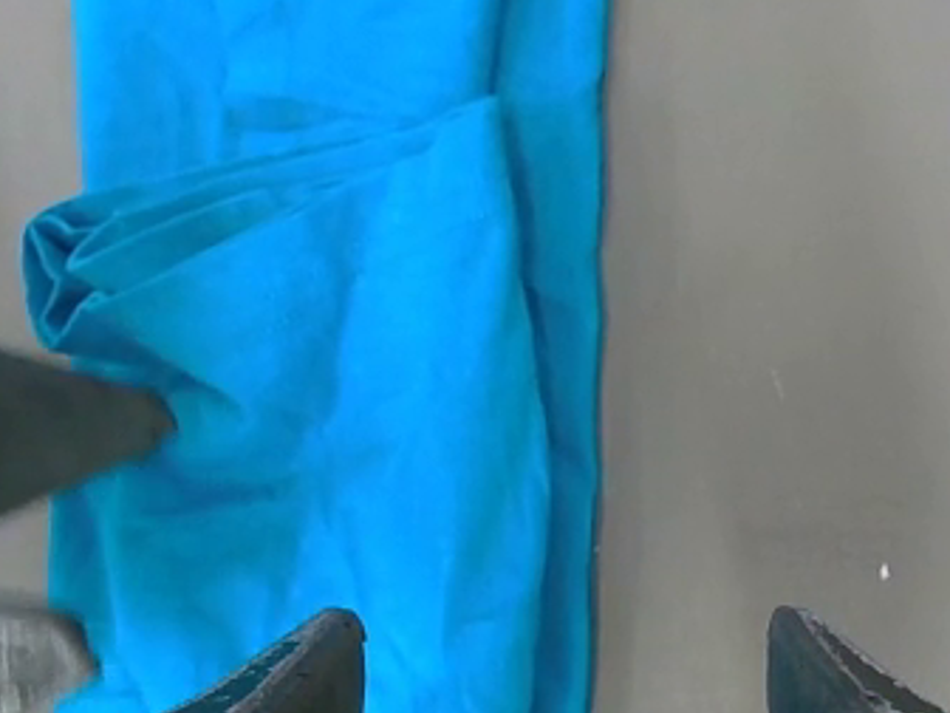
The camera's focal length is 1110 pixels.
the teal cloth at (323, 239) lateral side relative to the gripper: left
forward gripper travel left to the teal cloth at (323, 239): 0.13m
